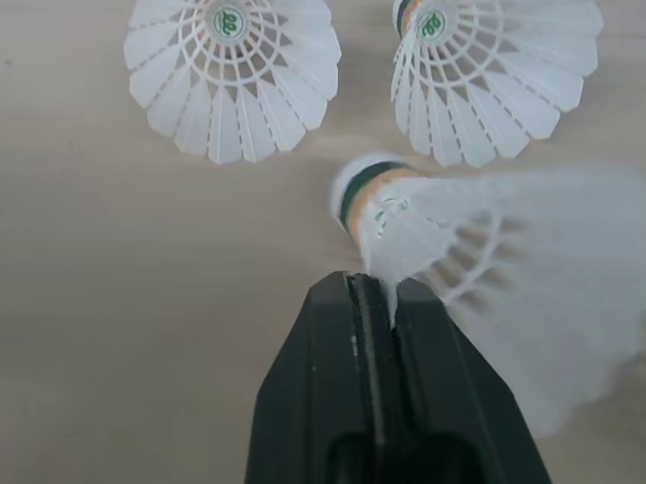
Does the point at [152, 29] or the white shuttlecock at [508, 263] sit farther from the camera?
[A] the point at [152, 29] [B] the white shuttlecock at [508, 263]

[A] the point at [152, 29]

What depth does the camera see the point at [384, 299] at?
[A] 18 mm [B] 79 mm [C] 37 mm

[B] 79 mm

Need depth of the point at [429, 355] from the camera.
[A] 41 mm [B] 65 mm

[B] 65 mm

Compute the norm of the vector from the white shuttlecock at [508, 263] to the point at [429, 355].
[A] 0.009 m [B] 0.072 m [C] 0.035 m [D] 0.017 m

[B] 0.072 m

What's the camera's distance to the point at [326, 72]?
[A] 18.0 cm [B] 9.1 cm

[A] 18.0 cm

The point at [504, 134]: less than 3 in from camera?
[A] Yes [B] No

[B] No

